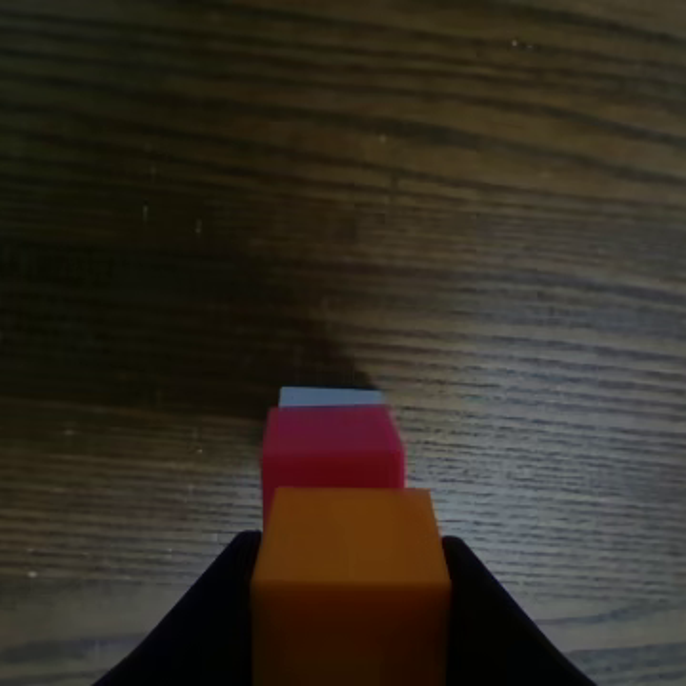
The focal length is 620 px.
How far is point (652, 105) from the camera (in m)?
0.152
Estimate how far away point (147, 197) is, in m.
0.148
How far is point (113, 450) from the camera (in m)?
0.159
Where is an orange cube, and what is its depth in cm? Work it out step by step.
Location: (351, 584)
Endpoints: (252, 586), (450, 586)
Size in the image = 450 - 252 = 198 px
Actual size ~ 2.6 cm
Distance = focal length * actual size / size in the image = 620 * 2.6 / 198 = 8.1 cm
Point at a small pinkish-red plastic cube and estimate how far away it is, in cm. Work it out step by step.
Location: (330, 448)
Endpoints: (261, 463), (404, 458)
Size in the image = sqrt((404 - 261)**2 + (463 - 458)**2) = 143 px
Actual size ~ 2.6 cm
Distance = focal length * actual size / size in the image = 620 * 2.6 / 143 = 11.3 cm
